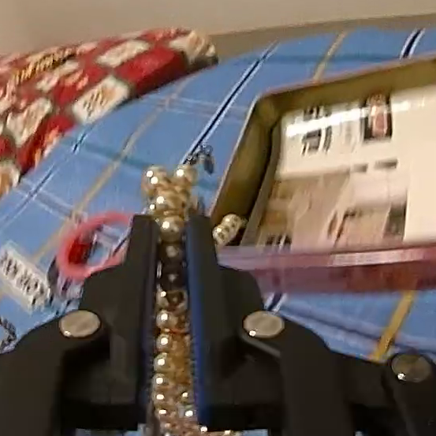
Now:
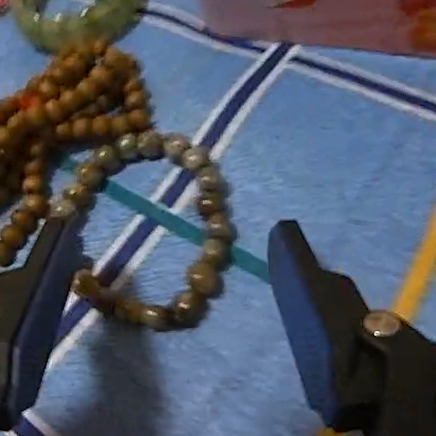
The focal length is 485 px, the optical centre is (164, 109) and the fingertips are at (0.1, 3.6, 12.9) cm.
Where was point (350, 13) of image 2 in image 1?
[307, 281]
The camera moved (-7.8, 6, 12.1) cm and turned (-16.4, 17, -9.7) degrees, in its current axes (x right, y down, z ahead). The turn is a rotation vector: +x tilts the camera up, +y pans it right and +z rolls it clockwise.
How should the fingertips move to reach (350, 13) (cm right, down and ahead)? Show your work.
Match in image 1: (307, 281)
Lens distortion: large, but it mostly cancels out here
Corrected for the turn = (307, 281) rotated by (16.4, -17, 9.7) degrees = (138, 140)
Shift in x = 138 − 350 = -212 px
Pixels from centre = 138 − 164 = -26 px
Depth = (focal length × move right − pixels from centre × move ahead) ÷ shift = (485 × (-7.8) − (-26) × 12.1) ÷ (-212) = (-3783 − (-314.6)) ÷ (-212) = -3468.4 ÷ (-212) = 16.4 cm
Right of the camera ≈ 6.7 cm
Down from the camera ≈ -3.4 cm
From the fingertips = (right, down, depth) − fingertips = (6.7, -3.4, 16.4) − (0.1, 3.6, 12.9) = (6.6, -7.0, 3.5) cm
Between the fingers? no
